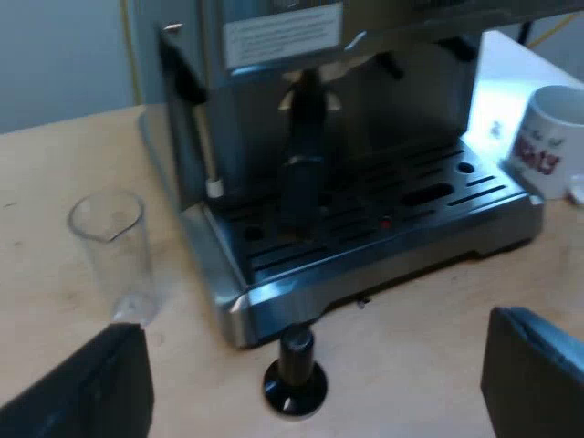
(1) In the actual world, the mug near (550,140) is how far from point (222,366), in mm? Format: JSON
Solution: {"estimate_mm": 383}
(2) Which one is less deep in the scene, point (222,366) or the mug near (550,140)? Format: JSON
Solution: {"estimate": "point (222,366)"}
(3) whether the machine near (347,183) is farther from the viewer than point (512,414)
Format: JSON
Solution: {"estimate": true}
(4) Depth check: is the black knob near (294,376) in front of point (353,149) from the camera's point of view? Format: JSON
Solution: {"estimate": true}
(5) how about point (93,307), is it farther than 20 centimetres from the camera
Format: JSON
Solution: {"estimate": true}
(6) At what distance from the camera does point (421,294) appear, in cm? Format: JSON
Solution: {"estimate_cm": 50.0}
